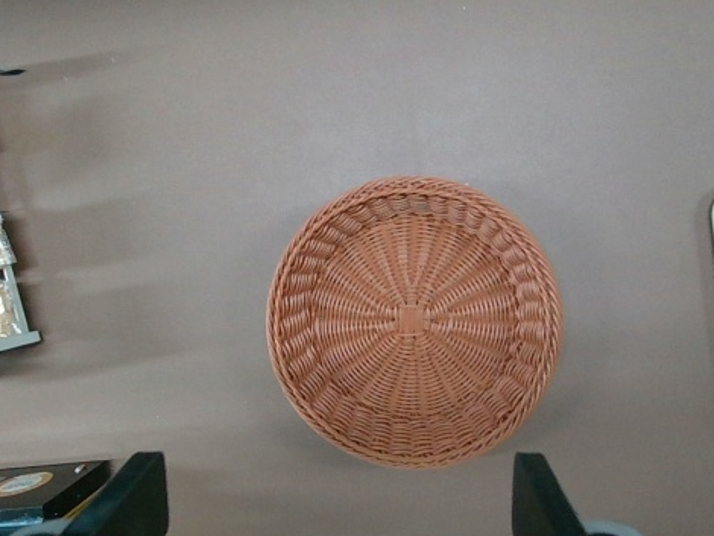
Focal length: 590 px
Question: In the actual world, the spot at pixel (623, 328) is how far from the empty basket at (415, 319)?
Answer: I get 22.0 cm.

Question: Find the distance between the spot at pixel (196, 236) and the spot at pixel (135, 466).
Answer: Roughly 54.0 cm in a straight line.

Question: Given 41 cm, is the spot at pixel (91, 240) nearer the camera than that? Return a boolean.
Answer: false

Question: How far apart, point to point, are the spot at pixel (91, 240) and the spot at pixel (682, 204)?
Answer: Somewhere around 64.0 cm.

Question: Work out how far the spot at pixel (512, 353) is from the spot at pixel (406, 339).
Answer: Around 11.1 cm.

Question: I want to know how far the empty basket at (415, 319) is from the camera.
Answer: About 61.7 cm.

